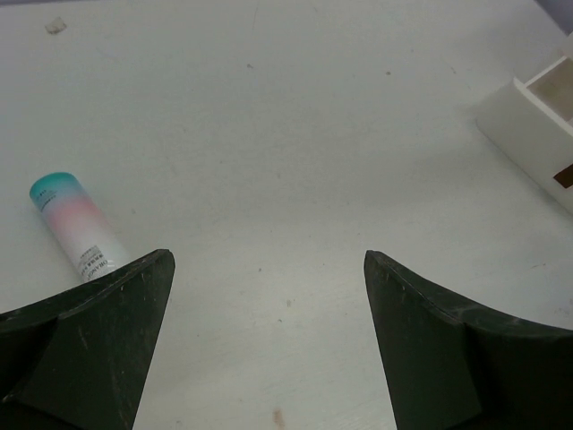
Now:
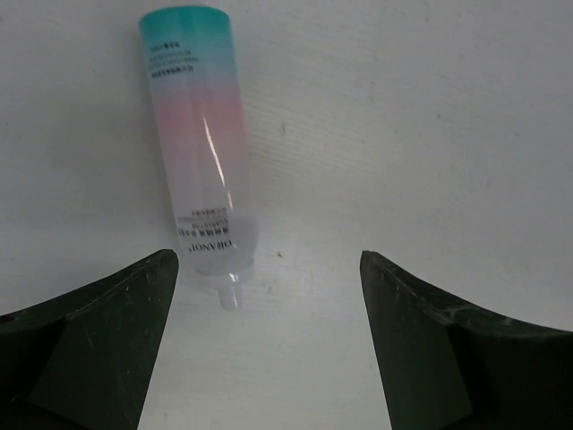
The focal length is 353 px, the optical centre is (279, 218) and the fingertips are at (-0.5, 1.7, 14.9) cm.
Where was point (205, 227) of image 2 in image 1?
[89, 260]
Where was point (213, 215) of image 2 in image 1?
[91, 251]
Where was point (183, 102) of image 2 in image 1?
[56, 212]
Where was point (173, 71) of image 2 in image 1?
[47, 202]
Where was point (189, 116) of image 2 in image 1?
[60, 216]
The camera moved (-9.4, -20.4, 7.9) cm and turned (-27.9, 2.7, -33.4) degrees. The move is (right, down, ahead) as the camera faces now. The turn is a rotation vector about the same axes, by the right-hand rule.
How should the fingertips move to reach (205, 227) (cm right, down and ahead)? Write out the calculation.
Same point in image 1: (89, 260)
Lens distortion: small
Corrected for the turn = (89, 260) rotated by (27.9, -2.7, 33.4) degrees = (102, -53)
Parallax in y = -53 - 227 = -280 px
Pixels from centre = -53 - 218 = -271 px
Depth = (focal length * move down - pixels from centre * move ahead) / parallax = (353 * (-20.4) - (-271) * 7.9) / (-280) = (-7201.2 - (-2140.9)) / (-280) = -5060.3 / (-280) = 18.1 cm
Right of the camera = (x - centre x) * depth / focal length = (205 - 279) * 18.1 / 353 = -3.8 cm
Down from the camera = (y - centre y) * depth / focal length = (227 - 218) * 18.1 / 353 = 0.5 cm
From the fingertips = (right, down, depth) - fingertips = (-3.8, 0.5, 18.1) - (-0.5, 1.7, 14.9) = (-3.3, -1.2, 3.2) cm
Between the fingers? no
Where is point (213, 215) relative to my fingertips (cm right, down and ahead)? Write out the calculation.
Same point in image 1: (91, 251)
Lens distortion: small
Corrected for the turn = (91, 251) rotated by (27.9, -2.7, 33.4) degrees = (108, -63)
Parallax in y = -63 - 215 = -278 px
Pixels from centre = -63 - 218 = -281 px
Depth = (focal length * move down - pixels from centre * move ahead) / parallax = (353 * (-20.4) - (-281) * 7.9) / (-278) = (-7201.2 - (-2219.9)) / (-278) = -4981.3 / (-278) = 17.9 cm
Right of the camera = (x - centre x) * depth / focal length = (213 - 279) * 17.9 / 353 = -3.3 cm
Down from the camera = (y - centre y) * depth / focal length = (215 - 218) * 17.9 / 353 = -0.2 cm
From the fingertips = (right, down, depth) - fingertips = (-3.3, -0.2, 17.9) - (-0.5, 1.7, 14.9) = (-2.8, -1.9, 3.0) cm
Between the fingers? no
